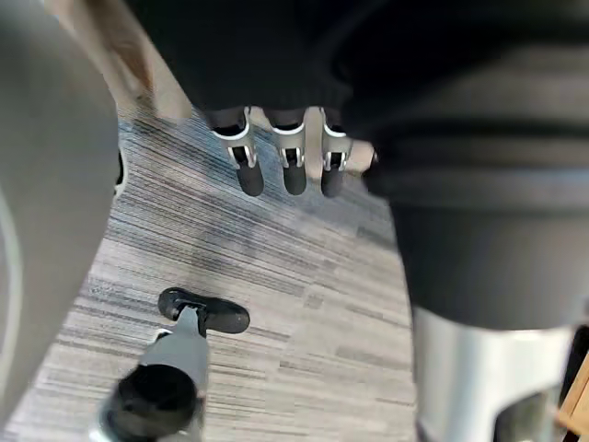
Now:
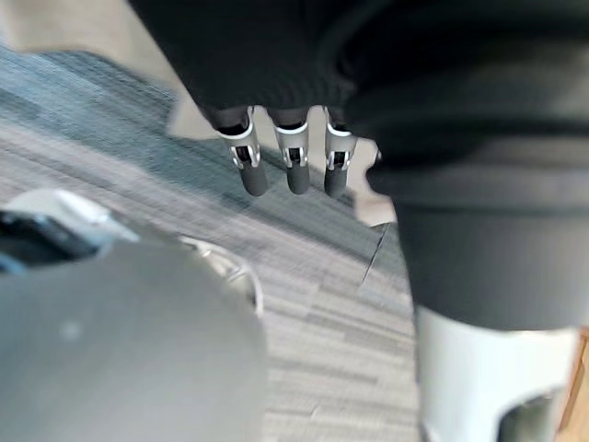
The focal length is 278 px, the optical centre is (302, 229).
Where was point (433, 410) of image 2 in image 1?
on the gripper
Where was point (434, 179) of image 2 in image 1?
on the gripper
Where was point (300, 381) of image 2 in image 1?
[348, 389]
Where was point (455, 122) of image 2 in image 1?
on the gripper
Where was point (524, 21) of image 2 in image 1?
on the gripper
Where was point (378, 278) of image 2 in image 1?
hidden
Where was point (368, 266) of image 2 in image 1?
hidden
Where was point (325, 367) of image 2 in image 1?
[373, 379]
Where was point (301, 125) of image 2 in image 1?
on the gripper
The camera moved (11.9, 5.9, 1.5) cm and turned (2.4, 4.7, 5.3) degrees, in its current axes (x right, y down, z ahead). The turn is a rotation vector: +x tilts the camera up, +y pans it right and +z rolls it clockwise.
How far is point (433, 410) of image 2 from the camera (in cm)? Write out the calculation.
Same point in image 1: it moves with the camera, so can't triangulate
Estimated depth ≈ 7.3 cm
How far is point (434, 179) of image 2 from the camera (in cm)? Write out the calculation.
Same point in image 1: it moves with the camera, so can't triangulate
Estimated depth ≈ 5.4 cm
